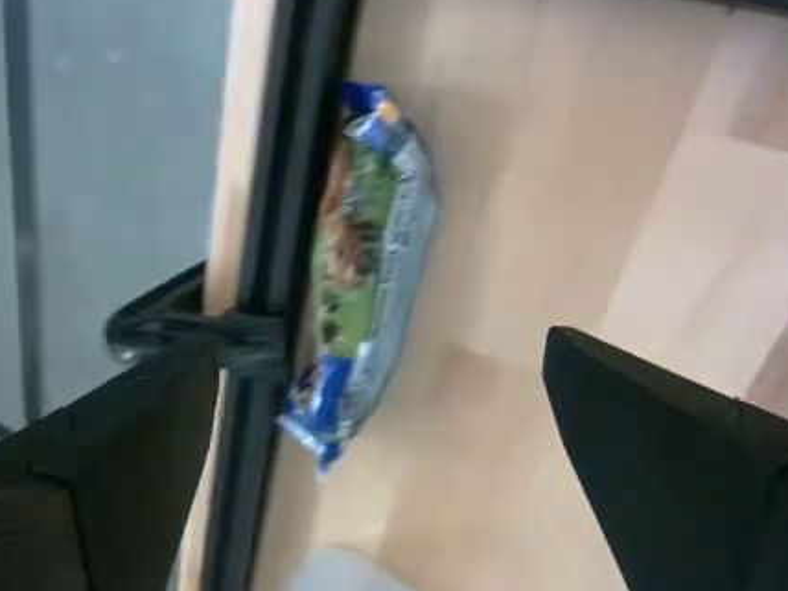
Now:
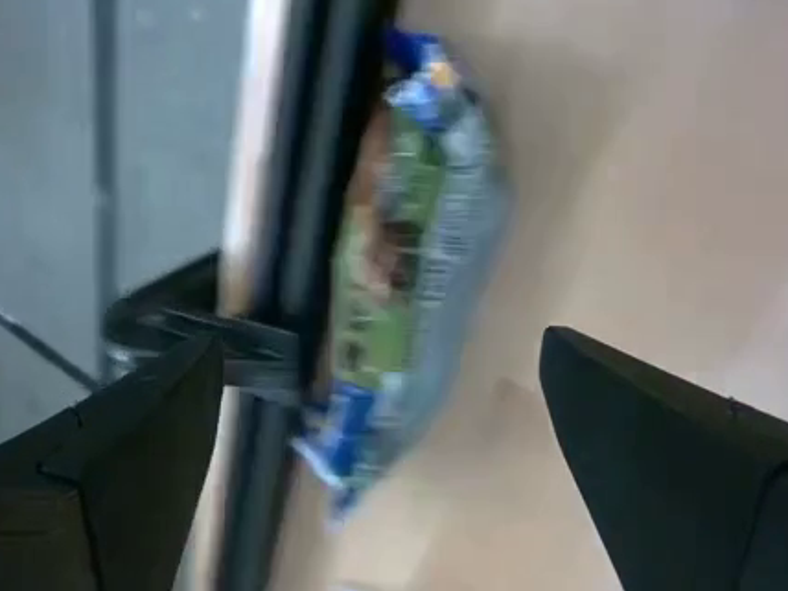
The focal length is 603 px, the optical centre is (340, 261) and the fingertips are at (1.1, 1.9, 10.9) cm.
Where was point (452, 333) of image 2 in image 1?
[405, 307]
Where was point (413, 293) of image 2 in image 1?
[373, 277]
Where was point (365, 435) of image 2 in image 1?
[343, 398]
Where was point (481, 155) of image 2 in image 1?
[420, 169]
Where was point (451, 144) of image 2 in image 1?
[398, 163]
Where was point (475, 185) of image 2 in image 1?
[417, 191]
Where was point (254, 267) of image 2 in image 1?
[242, 270]
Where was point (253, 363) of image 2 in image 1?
[244, 349]
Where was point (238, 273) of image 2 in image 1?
[225, 276]
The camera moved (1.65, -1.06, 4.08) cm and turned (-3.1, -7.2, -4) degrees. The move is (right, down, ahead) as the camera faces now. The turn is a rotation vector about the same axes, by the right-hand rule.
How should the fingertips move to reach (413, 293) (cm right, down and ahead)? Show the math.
Match in image 1: (373, 277)
Lens distortion: small
With the camera's turn undone = (373, 277) rotated by (3.1, 7.2, 4) degrees = (450, 249)
Disparity in y = 249 − 293 = -44 px
Pixels from centre = 249 − 261 = -12 px
Depth = (focal length × move down − pixels from centre × move ahead) ÷ disparity = (603 × (-1.06) − (-12) × 4.08) ÷ (-44) = (-639.18 − (-48.96)) ÷ (-44) = -590.22 ÷ (-44) = 13.4 cm
Right of the camera = (x − centre x) × depth ÷ focal length = (413 − 340) × 13.4 ÷ 603 = 1.6 cm
Down from the camera = (y − centre y) × depth ÷ focal length = (293 − 261) × 13.4 ÷ 603 = 0.7 cm
From the fingertips = (right, down, depth) − fingertips = (1.6, 0.7, 13.4) − (1.1, 1.9, 10.9) = (0.5, -1.2, 2.5) cm
Between the fingers? no
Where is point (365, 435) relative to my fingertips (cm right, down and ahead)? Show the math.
Match in image 1: (343, 398)
Lens distortion: small
With the camera's turn undone = (343, 398) rotated by (3.1, 7.2, 4) degrees = (410, 367)
Disparity in y = 367 − 435 = -68 px
Pixels from centre = 367 − 261 = 106 px
Depth = (focal length × move down − pixels from centre × move ahead) ÷ disparity = (603 × (-1.06) − 106 × 4.08) ÷ (-68) = (-639.18 − 432.48) ÷ (-68) = -1071.66 ÷ (-68) = 15.8 cm
Right of the camera = (x − centre x) × depth ÷ focal length = (365 − 340) × 15.8 ÷ 603 = 0.7 cm
Down from the camera = (y − centre y) × depth ÷ focal length = (435 − 261) × 15.8 ÷ 603 = 4.6 cm
From the fingertips = (right, down, depth) − fingertips = (0.7, 4.6, 15.8) − (1.1, 1.9, 10.9) = (-0.4, 2.7, 4.9) cm
Between the fingers? no
